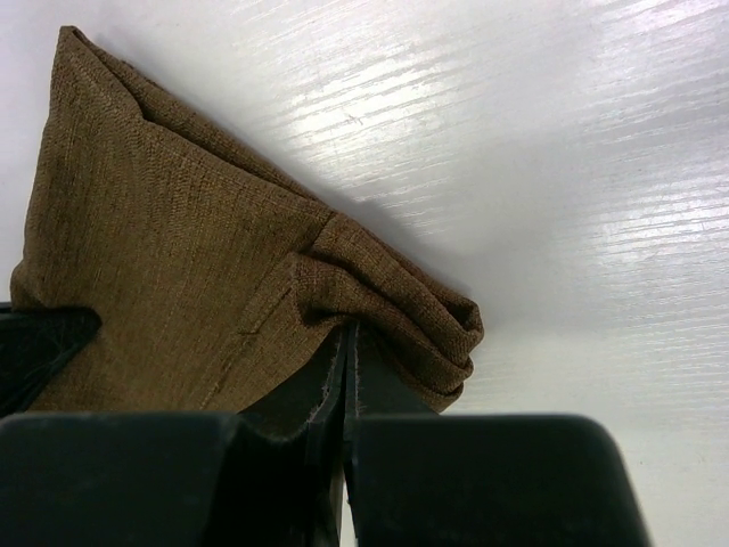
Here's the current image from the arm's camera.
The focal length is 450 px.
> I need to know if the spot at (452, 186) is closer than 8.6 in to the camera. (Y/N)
Y.
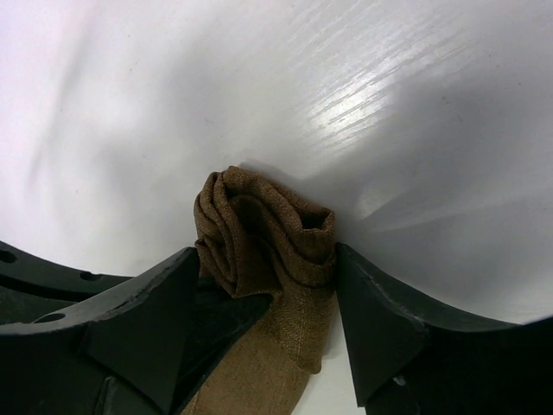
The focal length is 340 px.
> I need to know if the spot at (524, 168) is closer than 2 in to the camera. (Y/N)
N.
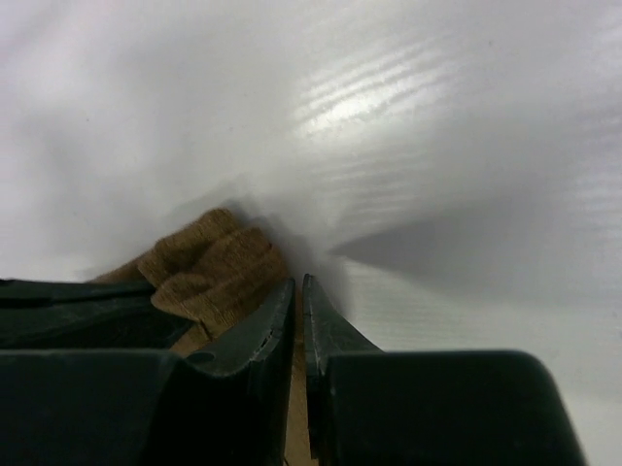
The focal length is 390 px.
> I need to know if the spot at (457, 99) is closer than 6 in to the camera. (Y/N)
Y.
